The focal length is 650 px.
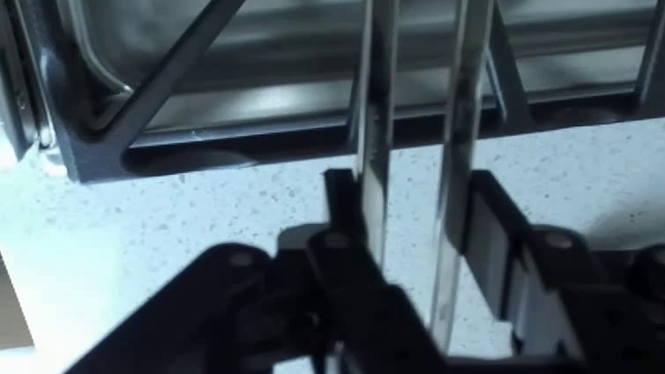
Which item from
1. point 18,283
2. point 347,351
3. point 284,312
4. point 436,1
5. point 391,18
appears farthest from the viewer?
point 18,283

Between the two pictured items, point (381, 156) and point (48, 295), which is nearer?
point (381, 156)

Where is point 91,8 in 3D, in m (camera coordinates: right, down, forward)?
(-0.105, -0.077, 0.270)

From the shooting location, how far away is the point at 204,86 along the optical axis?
0.295m

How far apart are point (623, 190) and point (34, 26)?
1.061 ft

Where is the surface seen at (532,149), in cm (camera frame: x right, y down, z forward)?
(10.7, -2.1, 35.5)

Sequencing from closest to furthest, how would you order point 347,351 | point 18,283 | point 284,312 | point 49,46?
1. point 347,351
2. point 284,312
3. point 49,46
4. point 18,283

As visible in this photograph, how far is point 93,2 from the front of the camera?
0.884 feet

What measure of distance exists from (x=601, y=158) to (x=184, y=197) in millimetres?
228

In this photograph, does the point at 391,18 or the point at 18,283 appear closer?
the point at 391,18

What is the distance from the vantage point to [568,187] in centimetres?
37.6

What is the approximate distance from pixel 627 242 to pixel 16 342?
1166 millimetres

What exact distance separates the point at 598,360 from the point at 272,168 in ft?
0.822

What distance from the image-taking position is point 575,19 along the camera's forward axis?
31.9cm

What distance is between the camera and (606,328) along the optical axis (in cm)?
9.9

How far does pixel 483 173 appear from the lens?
0.165m

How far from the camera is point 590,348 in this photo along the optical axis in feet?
0.309

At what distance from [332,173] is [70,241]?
22.0cm

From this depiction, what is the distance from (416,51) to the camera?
0.306 meters

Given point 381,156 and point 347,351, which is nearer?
point 347,351

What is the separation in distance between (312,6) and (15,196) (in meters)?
0.173

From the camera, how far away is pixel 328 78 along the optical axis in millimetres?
308

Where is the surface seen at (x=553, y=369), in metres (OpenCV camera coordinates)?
(0.032, 0.027, 0.100)
